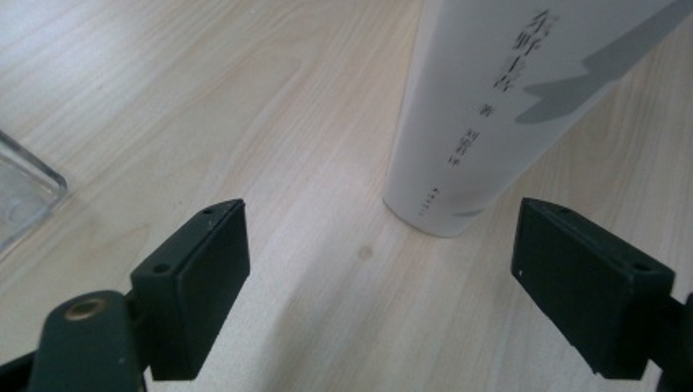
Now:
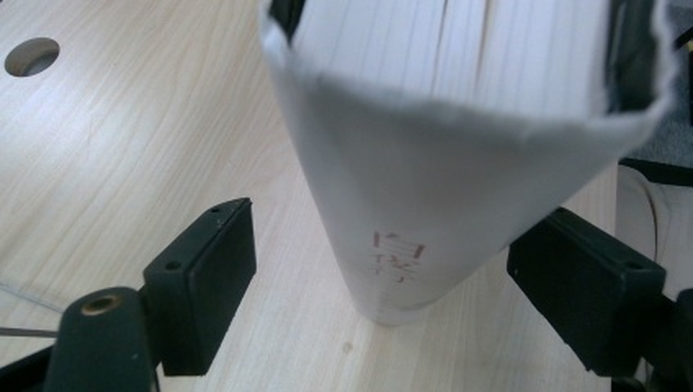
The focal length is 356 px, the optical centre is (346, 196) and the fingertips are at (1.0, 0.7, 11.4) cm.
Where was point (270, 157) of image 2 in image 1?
[302, 18]
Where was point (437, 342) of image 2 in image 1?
[493, 266]
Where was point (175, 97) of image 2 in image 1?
out of view
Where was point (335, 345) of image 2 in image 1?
[349, 246]
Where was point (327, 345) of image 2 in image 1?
[337, 244]
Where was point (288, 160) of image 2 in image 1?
[324, 25]
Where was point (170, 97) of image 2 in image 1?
out of view
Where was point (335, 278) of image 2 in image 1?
[365, 164]
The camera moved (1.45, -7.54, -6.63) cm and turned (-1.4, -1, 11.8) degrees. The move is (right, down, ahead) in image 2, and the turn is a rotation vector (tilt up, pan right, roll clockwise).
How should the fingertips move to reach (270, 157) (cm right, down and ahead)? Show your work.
Match in image 1: (302, 18)
Lens distortion: small
Without the rotation = (302, 18) rotated by (1.4, 1, -11.8) degrees = (271, 20)
Parallax in y = 20 - 157 = -137 px
Pixels from centre = 20 - 196 = -176 px
Depth = (focal length * move down - pixels from centre * move ahead) / parallax = (356 * (-7.54) - (-176) * (-6.63)) / (-137) = (-2684.24 - 1166.88) / (-137) = -3851.12 / (-137) = 28.1 cm
Right of the camera = (x - centre x) * depth / focal length = (270 - 346) * 28.1 / 356 = -6.0 cm
Down from the camera = (y - centre y) * depth / focal length = (157 - 196) * 28.1 / 356 = -3.1 cm
From the fingertips = (right, down, depth) - fingertips = (-6.0, -3.1, 28.1) - (1.0, 0.7, 11.4) = (-7.0, -3.8, 16.7) cm
Between the fingers? no
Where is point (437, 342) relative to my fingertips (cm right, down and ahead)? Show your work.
Match in image 1: (493, 266)
Lens distortion: small
Without the rotation = (493, 266) rotated by (1.4, 1, -11.8) degrees = (510, 225)
Parallax in y = 225 - 342 = -117 px
Pixels from centre = 225 - 196 = 29 px
Depth = (focal length * move down - pixels from centre * move ahead) / parallax = (356 * (-7.54) - 29 * (-6.63)) / (-117) = (-2684.24 - (-192.27)) / (-117) = -2491.97 / (-117) = 21.3 cm
Right of the camera = (x - centre x) * depth / focal length = (437 - 346) * 21.3 / 356 = 5.4 cm
Down from the camera = (y - centre y) * depth / focal length = (342 - 196) * 21.3 / 356 = 8.7 cm
From the fingertips = (right, down, depth) - fingertips = (5.4, 8.7, 21.3) - (1.0, 0.7, 11.4) = (4.4, 8.0, 9.9) cm
Between the fingers? no
